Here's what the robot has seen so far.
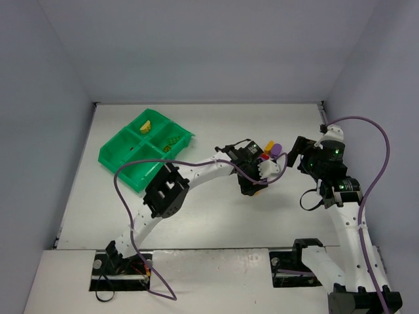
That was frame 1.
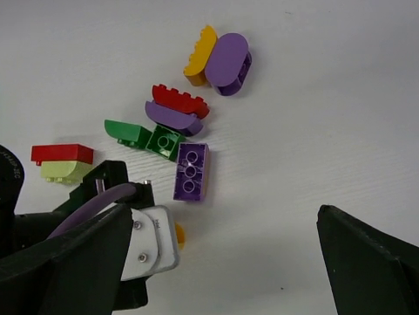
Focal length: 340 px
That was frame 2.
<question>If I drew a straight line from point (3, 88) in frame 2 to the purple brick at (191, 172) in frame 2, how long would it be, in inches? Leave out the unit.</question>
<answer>12.0</answer>
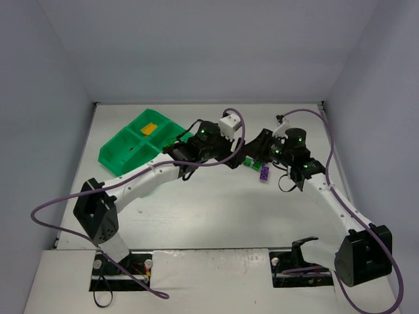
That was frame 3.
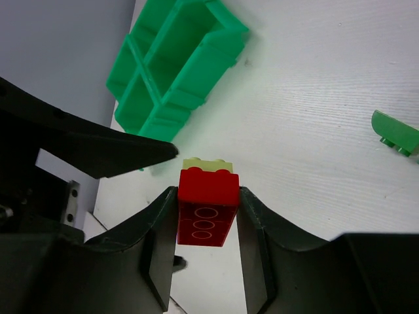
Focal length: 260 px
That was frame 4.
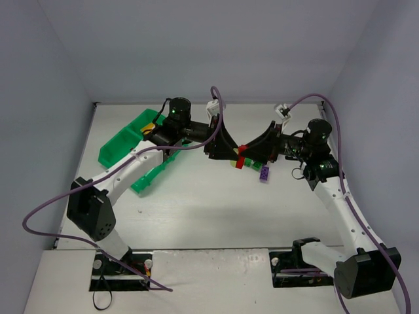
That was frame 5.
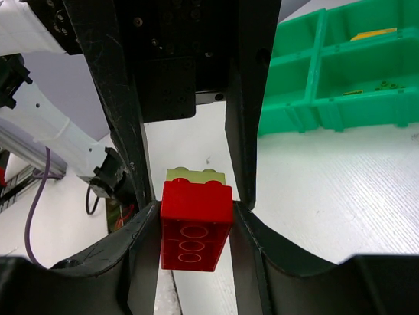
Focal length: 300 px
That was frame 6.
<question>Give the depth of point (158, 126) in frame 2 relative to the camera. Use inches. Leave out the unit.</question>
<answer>15.4</answer>
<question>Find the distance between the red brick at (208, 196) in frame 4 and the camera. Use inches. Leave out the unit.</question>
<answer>5.2</answer>
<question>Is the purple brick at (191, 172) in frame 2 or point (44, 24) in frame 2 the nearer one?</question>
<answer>purple brick at (191, 172) in frame 2</answer>
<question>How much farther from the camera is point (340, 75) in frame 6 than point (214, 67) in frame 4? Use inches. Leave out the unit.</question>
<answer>4.9</answer>
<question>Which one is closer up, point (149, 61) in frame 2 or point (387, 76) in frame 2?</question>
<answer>point (387, 76) in frame 2</answer>
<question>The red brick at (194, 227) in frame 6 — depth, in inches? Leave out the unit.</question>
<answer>5.4</answer>
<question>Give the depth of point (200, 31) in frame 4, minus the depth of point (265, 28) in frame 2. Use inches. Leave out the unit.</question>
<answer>3.0</answer>
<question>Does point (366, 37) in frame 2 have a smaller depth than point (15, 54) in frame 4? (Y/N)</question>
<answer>Y.</answer>
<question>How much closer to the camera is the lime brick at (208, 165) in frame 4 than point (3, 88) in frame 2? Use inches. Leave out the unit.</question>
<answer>12.8</answer>
